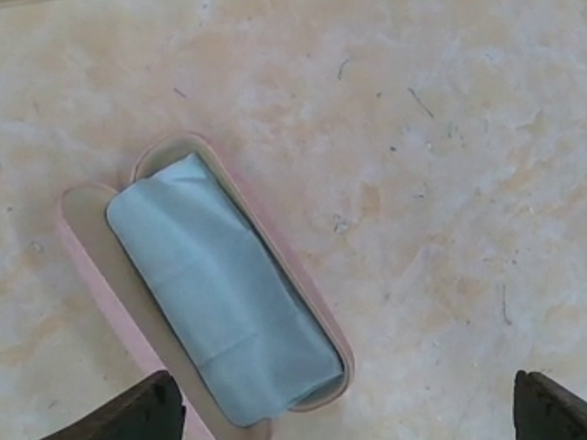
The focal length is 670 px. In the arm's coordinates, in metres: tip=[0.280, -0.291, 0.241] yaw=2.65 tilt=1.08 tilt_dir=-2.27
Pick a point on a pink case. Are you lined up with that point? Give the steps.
Pink case: at (122, 296)
Going straight down, the gripper lands at: (213, 408)
Offset right in the picture ≈ -0.046 m
Offset up in the picture ≈ 0.052 m
Picture right, in the arm's axes = (cos(yaw), sin(yaw)) = (cos(2.65), sin(2.65)) = (-0.882, 0.472)
Picture up, in the arm's axes = (-sin(yaw), cos(yaw)) = (-0.472, -0.882)
Move = offset right × picture right + offset up × picture up = -0.046 × (-0.882, 0.472) + 0.052 × (-0.472, -0.882) = (0.016, -0.068) m
Target = tip + move = (0.280, -0.291) + (0.016, -0.068) = (0.296, -0.359) m
Distance to move = √(0.016² + (-0.068)²) = 0.070 m
Lined up (within 0.02 m)? 0.070 ≥ 0.02, so no
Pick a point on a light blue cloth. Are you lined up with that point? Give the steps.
Light blue cloth: at (262, 354)
Going straight down, the gripper lands at: (213, 408)
Offset right in the picture ≈ 0.027 m
Offset up in the picture ≈ 0.029 m
Picture right, in the arm's axes = (cos(yaw), sin(yaw)) = (cos(2.65), sin(2.65)) = (-0.882, 0.472)
Picture up, in the arm's axes = (-sin(yaw), cos(yaw)) = (-0.472, -0.882)
Move = offset right × picture right + offset up × picture up = 0.027 × (-0.882, 0.472) + 0.029 × (-0.472, -0.882) = (-0.038, -0.013) m
Target = tip + move = (0.280, -0.291) + (-0.038, -0.013) = (0.242, -0.304) m
Distance to move = √((-0.038)² + (-0.013)²) = 0.040 m
Lined up (within 0.02 m)? 0.040 ≥ 0.02, so no
